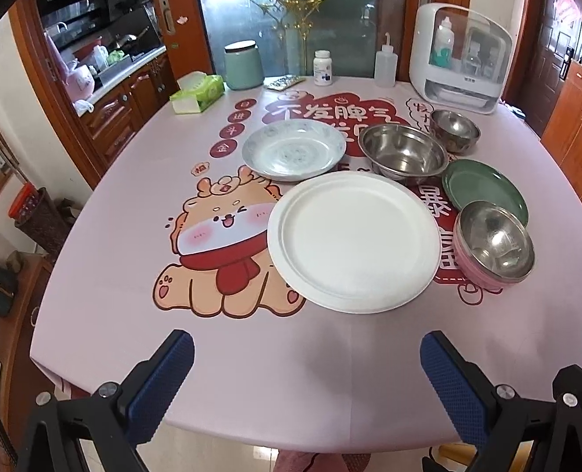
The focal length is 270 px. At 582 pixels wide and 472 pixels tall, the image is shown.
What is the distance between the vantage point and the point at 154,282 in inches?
13.41

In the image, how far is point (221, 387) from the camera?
0.253 meters

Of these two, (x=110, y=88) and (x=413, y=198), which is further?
(x=110, y=88)

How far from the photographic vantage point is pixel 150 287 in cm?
33.6

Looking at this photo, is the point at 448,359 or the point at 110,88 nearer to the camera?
the point at 448,359

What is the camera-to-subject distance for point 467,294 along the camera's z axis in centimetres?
28.7

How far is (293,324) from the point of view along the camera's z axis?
0.955 ft

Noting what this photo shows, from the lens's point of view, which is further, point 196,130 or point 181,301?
point 196,130

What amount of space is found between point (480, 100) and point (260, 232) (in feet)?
2.276

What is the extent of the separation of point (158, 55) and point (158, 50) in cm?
6.1

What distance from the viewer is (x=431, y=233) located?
0.327m

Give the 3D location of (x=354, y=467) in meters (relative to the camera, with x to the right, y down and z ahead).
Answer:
(0.199, 0.751, 0.621)

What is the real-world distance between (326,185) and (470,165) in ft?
0.920

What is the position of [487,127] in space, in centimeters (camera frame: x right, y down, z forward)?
(50.9, -29.9, 53.2)

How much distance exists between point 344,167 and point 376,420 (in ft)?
1.240

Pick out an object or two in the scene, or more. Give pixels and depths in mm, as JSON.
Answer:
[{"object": "white plate", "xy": [354, 242], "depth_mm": 344}, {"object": "patterned plate", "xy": [294, 149], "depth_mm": 474}, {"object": "pink-sided steel bowl", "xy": [495, 244], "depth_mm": 282}, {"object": "large steel bowl", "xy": [403, 156], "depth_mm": 445}, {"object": "pink table", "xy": [108, 266], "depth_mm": 365}, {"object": "green plate", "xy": [484, 189], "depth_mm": 381}]

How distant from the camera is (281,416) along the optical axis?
231mm

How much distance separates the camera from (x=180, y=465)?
0.706 meters
